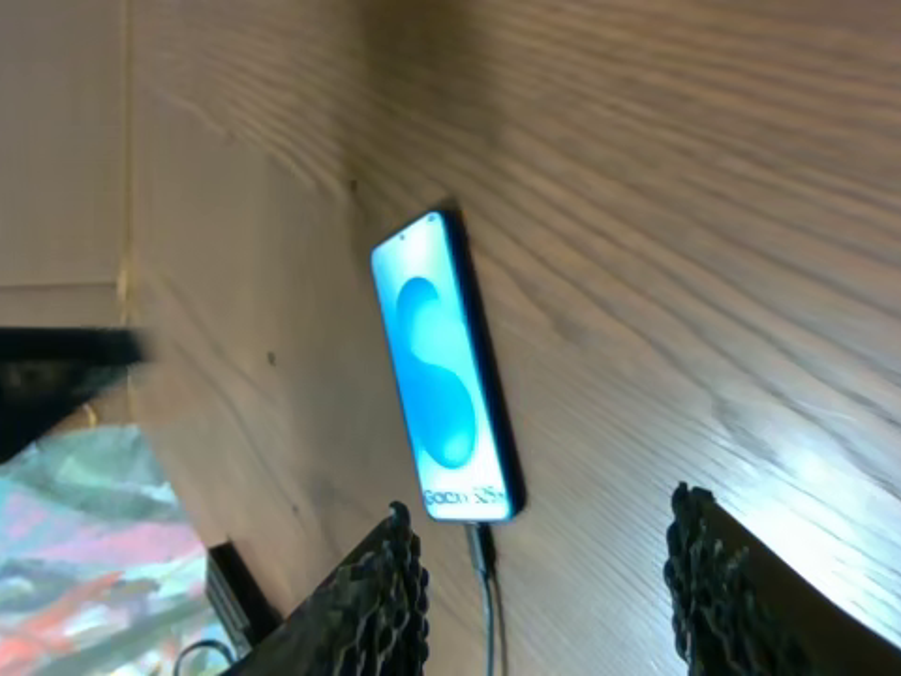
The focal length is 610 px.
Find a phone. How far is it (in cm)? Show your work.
Location: (428, 293)
Endpoints: (411, 222), (479, 521)
Size in pixels = sqrt((479 - 411)^2 + (521 - 222)^2) = 307 px
Real size ≈ 15.4 cm
Depth = focal length * real size / size in pixels = 610 * 15.4 / 307 = 30.6 cm
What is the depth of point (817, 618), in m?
0.060
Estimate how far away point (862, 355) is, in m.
0.181
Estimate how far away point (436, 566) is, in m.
0.350
